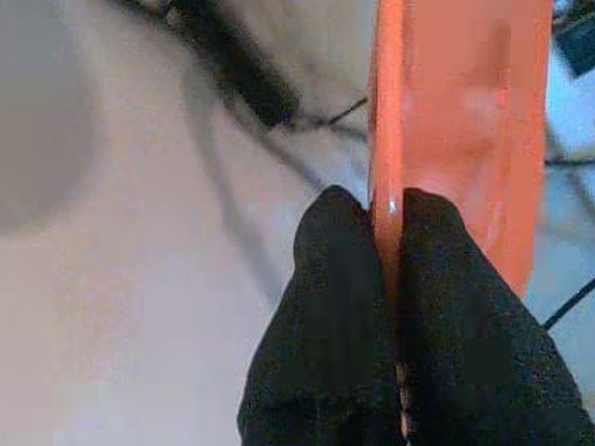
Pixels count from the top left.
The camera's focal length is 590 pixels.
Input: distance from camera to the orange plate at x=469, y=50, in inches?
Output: 7.5
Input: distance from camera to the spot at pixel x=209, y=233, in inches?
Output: 12.7
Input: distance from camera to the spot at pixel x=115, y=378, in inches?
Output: 8.2
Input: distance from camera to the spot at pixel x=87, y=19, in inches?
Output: 12.6
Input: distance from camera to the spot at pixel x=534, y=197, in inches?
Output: 9.7
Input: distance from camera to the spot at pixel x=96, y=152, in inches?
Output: 10.4
